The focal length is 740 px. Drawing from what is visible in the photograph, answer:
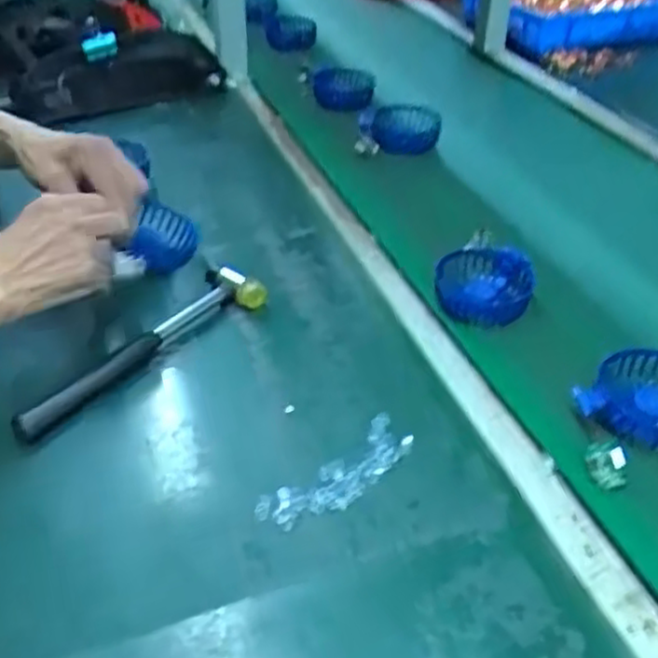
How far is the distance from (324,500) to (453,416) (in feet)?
0.422

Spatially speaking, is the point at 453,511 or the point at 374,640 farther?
the point at 453,511

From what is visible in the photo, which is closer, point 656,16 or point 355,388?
point 355,388

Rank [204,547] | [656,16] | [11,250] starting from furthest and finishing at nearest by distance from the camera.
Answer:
[656,16], [11,250], [204,547]

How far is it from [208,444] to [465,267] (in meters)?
0.300

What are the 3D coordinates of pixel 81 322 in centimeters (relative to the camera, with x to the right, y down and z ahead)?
(-19.6, -0.5, 58.1)

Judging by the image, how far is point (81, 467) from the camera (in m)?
0.524

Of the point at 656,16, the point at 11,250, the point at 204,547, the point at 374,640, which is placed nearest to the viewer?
the point at 374,640

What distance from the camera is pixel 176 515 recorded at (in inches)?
19.45

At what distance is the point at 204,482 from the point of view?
0.513 metres

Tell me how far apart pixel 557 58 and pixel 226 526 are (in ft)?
3.058

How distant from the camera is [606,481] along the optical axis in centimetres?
52.1

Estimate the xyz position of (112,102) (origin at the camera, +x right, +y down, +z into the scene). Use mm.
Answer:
(-294, -308, 997)

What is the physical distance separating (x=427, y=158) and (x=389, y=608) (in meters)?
0.622

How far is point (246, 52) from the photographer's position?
1041mm

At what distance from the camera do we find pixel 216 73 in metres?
1.052

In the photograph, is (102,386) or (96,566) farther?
(102,386)

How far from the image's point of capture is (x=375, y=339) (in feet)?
2.063

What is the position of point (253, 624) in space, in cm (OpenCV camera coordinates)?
(-4.5, 17.7, 43.7)

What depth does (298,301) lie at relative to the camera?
2.211 ft

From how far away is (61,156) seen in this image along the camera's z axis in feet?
2.125

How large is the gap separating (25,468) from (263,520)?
181mm

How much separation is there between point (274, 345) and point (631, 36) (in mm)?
872
